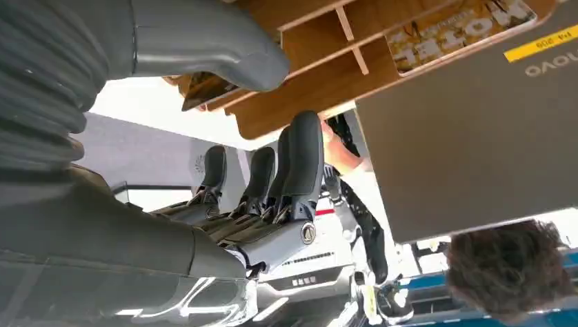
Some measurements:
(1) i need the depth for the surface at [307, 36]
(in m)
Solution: Approximately 0.172 meters.
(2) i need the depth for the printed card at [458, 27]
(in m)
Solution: Approximately 0.136 meters.
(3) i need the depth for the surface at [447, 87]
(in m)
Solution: Approximately 0.289 meters.
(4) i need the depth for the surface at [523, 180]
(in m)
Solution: Approximately 0.230 meters.
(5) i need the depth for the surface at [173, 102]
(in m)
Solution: Approximately 0.401 meters.
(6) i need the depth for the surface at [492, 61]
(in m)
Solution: Approximately 0.279 meters.
